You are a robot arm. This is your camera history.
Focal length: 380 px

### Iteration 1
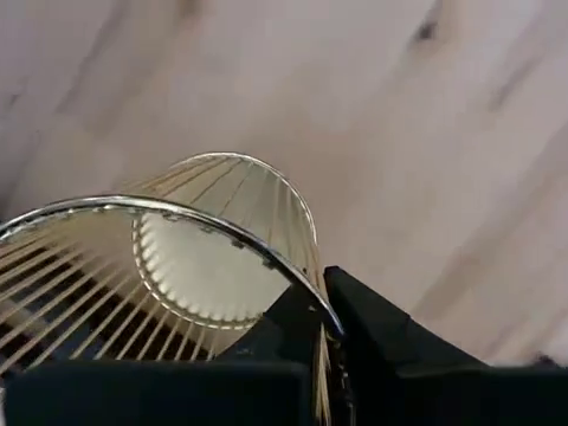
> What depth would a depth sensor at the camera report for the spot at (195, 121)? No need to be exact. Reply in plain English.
Looks like 196 mm.

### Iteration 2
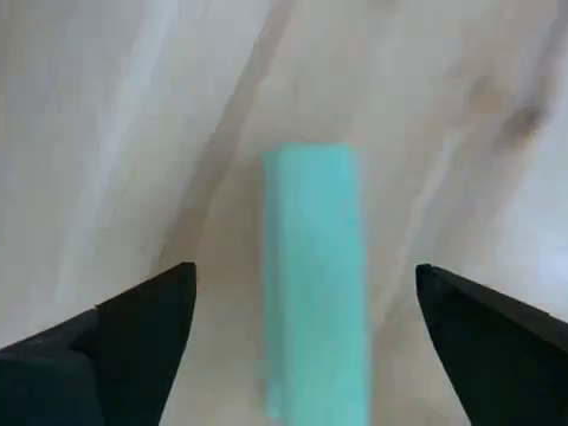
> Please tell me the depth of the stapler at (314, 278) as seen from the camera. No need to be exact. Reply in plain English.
Maybe 167 mm.
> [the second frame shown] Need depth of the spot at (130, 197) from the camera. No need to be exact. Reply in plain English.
The depth is 163 mm.
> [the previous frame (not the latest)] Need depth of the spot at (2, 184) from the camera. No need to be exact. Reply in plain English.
That's 204 mm.
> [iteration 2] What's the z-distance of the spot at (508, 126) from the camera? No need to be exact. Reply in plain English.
185 mm from the camera.
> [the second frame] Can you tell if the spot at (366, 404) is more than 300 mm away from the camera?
No.
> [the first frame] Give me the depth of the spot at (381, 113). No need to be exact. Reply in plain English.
194 mm.
